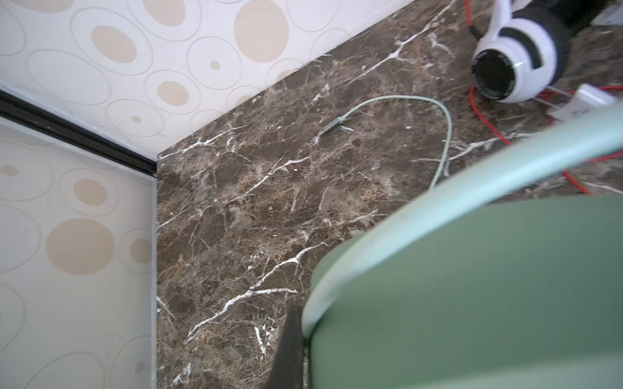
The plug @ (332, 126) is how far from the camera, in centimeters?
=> Roughly 40.4cm.
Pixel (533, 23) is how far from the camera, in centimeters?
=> Roughly 24.3cm.
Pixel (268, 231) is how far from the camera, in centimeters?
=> Roughly 39.9cm.
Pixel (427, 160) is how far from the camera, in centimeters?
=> Roughly 33.6cm.
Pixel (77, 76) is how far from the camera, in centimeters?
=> Roughly 39.1cm.
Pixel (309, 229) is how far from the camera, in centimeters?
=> Roughly 37.2cm.
